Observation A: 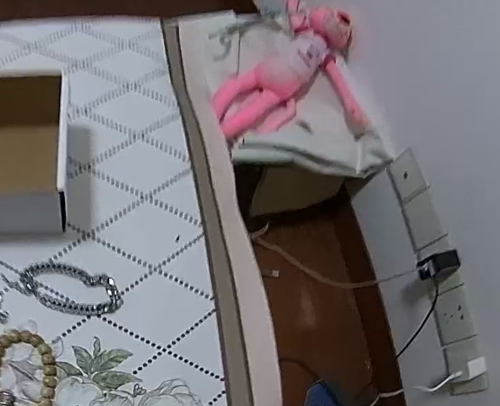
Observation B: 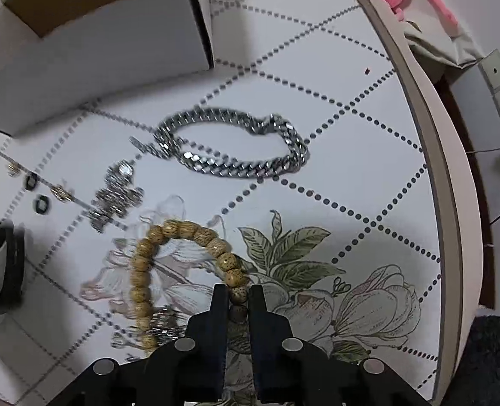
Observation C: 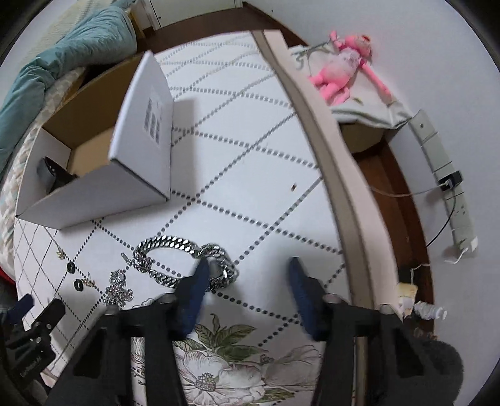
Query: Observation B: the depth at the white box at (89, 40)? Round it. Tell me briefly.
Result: Depth: 0.09 m.
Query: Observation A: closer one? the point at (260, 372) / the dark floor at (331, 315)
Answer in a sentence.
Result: The closer one is the point at (260, 372).
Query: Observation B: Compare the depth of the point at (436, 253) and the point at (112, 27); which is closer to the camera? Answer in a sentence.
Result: The point at (112, 27) is closer.
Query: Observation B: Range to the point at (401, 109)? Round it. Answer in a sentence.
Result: The depth is 0.14 m.
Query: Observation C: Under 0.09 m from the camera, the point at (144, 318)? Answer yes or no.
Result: Yes.
